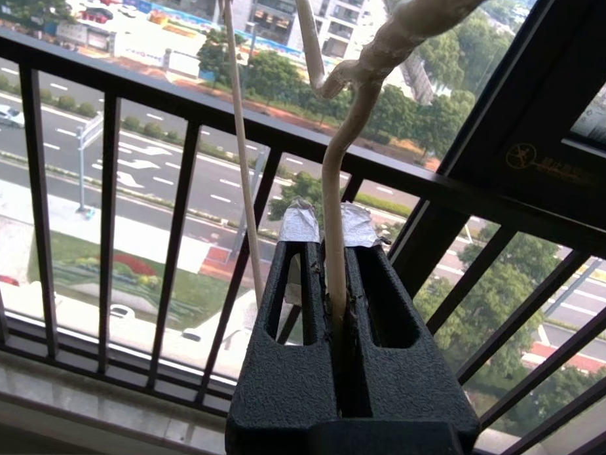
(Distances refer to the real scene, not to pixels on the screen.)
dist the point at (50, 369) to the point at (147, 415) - 27 cm
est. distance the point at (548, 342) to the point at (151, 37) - 89 cm
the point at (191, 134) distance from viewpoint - 67 cm
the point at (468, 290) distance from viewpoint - 76 cm
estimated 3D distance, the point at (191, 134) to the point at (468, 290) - 54 cm
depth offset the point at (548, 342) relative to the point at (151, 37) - 22 cm
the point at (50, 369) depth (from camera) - 104 cm
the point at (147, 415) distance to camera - 103 cm
